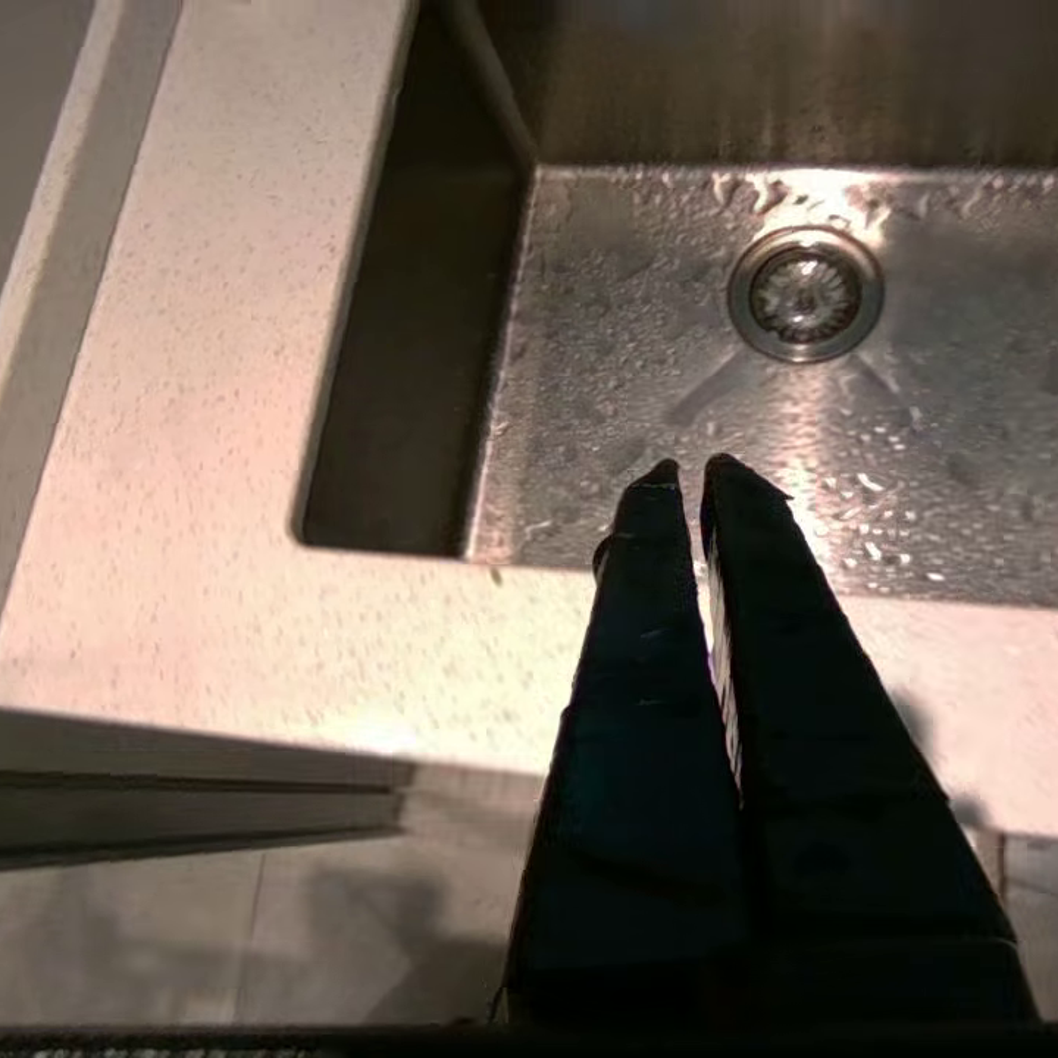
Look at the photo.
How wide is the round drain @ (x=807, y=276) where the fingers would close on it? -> about 11.3 centimeters
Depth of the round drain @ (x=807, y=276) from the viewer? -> about 70.5 centimeters
